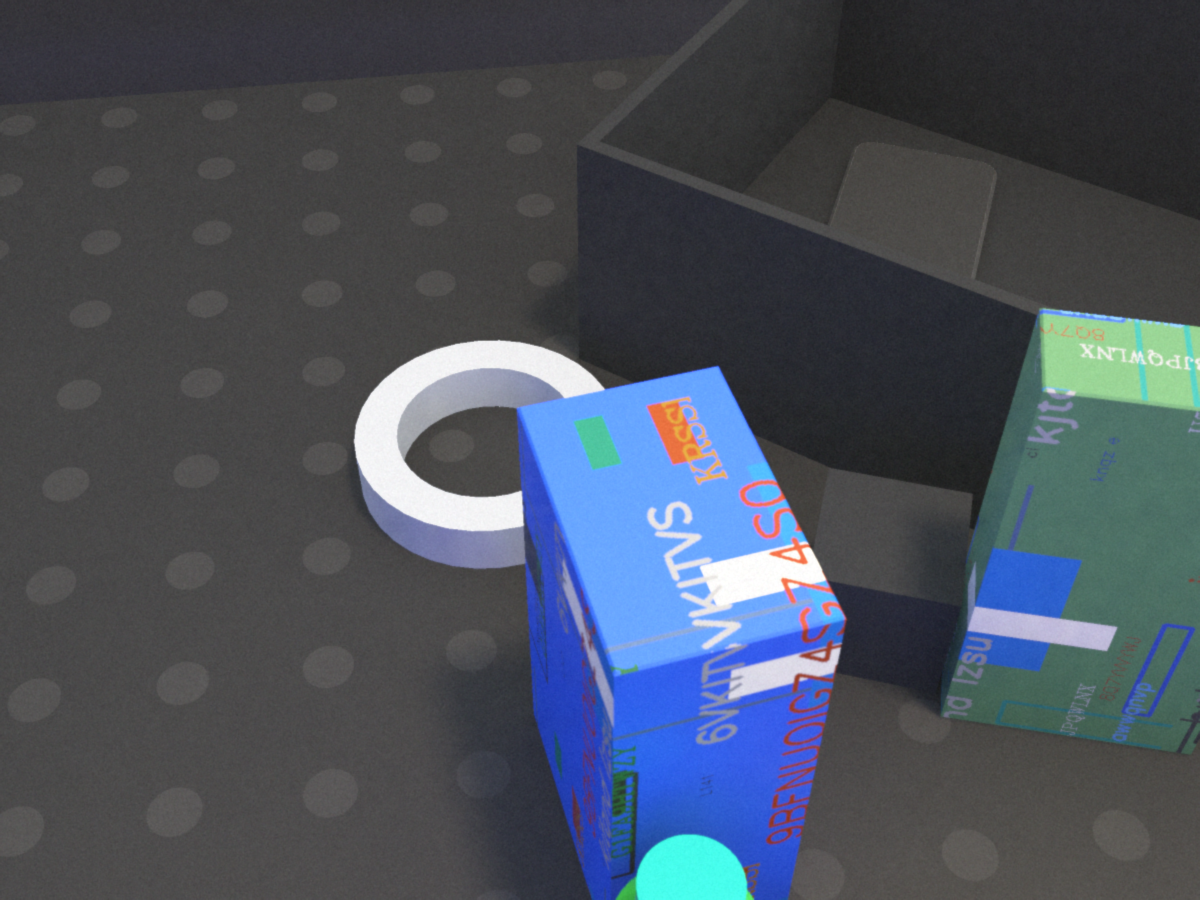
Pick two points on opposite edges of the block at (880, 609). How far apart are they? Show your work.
True size ≈ 7.7 cm
Opposite edges: (868, 679), (904, 482)
Size in pixels = √((904 − 868)² + (679 − 482)²) = 200 px
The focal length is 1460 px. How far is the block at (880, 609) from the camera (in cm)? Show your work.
Depth = focal length × true size / size in pixels = 1460 × 7.7 / 200 = 56.2 cm
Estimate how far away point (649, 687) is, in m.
0.375
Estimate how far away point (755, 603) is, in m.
0.381
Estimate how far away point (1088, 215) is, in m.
0.753
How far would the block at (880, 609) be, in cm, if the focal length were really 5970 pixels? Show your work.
Depth = focal length × true size / size in pixels = 5970 × 7.7 / 200 = 229.8 cm
